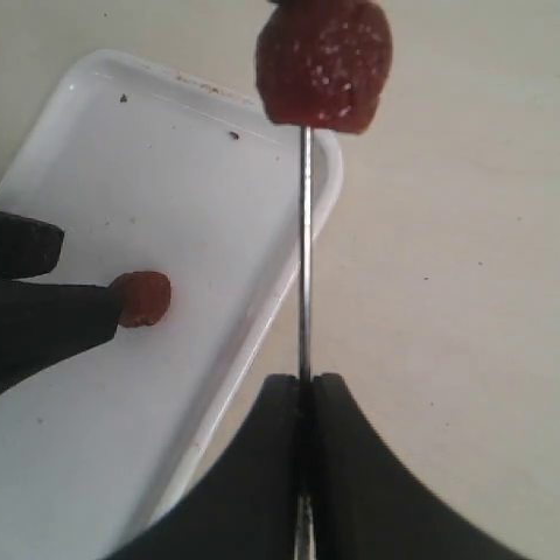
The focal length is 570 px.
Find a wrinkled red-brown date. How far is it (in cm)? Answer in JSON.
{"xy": [322, 61], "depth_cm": 9.4}
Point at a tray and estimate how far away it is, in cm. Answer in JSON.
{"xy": [162, 172], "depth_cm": 28.9}
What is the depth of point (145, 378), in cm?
26.0
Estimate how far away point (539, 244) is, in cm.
20.9
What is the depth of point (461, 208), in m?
0.224
